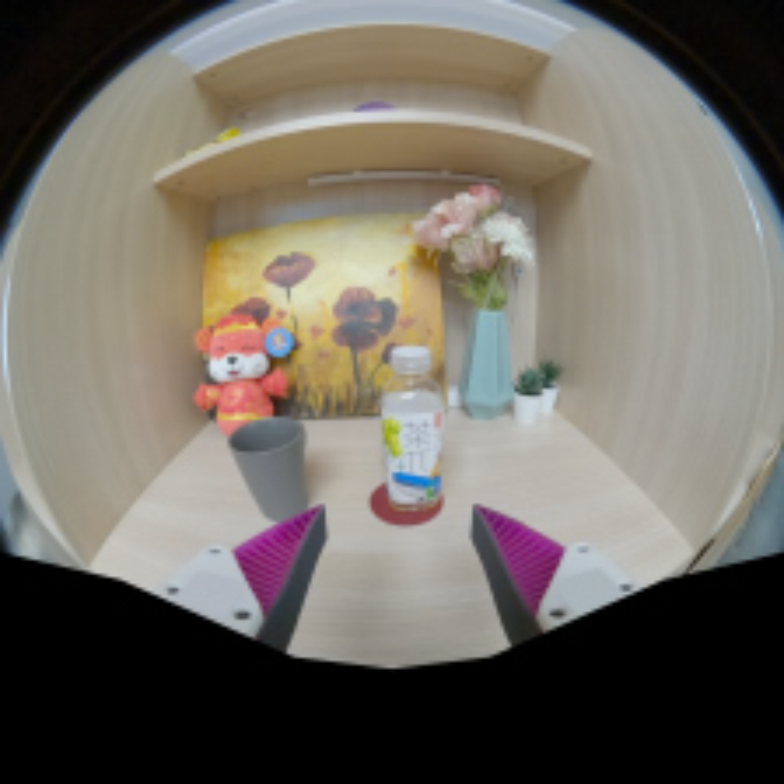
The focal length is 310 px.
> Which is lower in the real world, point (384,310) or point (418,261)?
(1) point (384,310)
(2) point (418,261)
1
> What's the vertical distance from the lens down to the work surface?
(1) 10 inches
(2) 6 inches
1
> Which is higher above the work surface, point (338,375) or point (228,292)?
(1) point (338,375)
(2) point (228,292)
2
